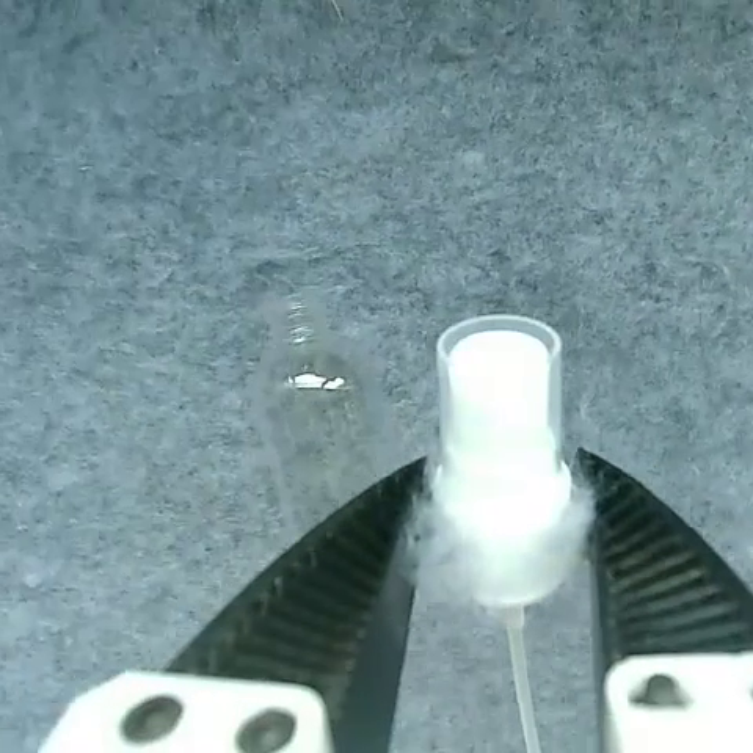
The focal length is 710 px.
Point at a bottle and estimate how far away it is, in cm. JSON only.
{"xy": [314, 400], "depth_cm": 24.9}
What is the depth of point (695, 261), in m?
0.24
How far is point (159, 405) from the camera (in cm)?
24.8
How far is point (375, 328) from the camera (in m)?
0.24
